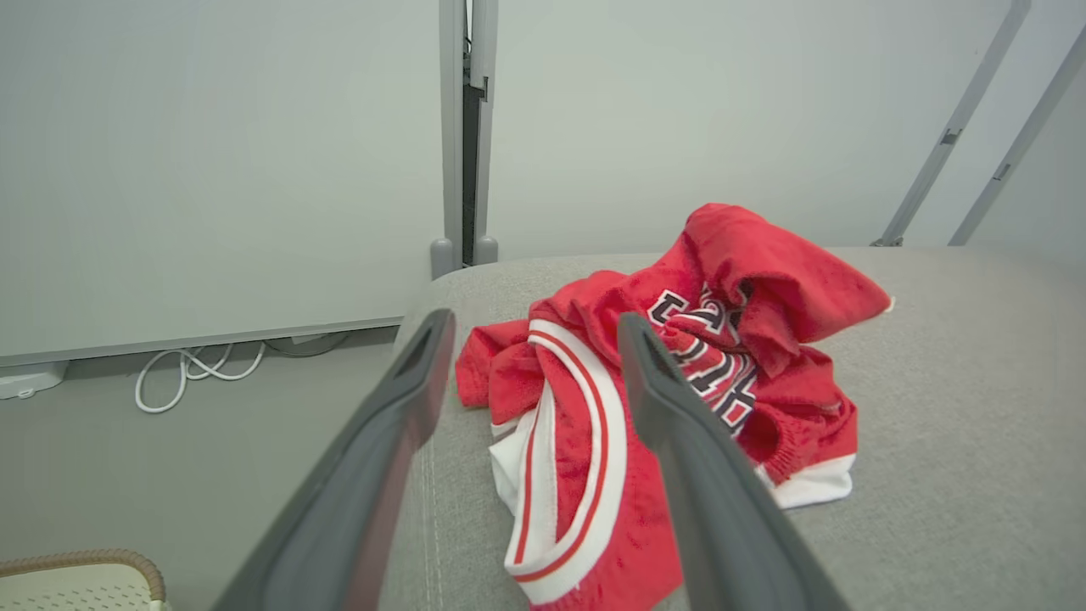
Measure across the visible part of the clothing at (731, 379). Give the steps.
Actual size ~ 23.1 cm
Endpoints: (503, 500), (888, 296)
Size in the image = sqrt((888 - 503)**2 + (500 - 296)**2) = 436 px
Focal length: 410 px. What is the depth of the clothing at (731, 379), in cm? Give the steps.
Distance = focal length * actual size / size in the image = 410 * 23.1 / 436 = 21.7 cm
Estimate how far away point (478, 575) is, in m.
0.205
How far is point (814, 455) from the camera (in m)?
0.226
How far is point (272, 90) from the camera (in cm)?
52.3
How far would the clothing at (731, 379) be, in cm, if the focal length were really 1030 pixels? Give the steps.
Distance = focal length * actual size / size in the image = 1030 * 23.1 / 436 = 54.6 cm
